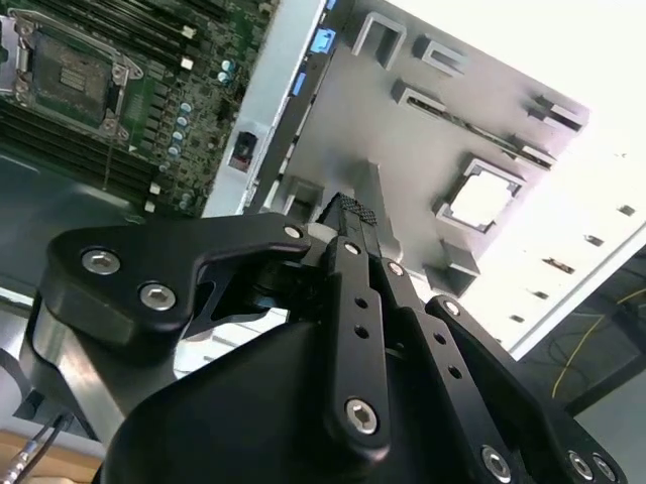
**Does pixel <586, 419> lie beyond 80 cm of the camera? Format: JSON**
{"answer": true}

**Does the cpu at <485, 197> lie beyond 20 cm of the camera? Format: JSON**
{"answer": true}

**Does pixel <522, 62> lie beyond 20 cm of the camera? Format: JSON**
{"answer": true}

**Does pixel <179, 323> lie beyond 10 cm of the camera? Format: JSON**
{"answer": false}

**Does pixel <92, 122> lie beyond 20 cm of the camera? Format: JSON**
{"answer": true}

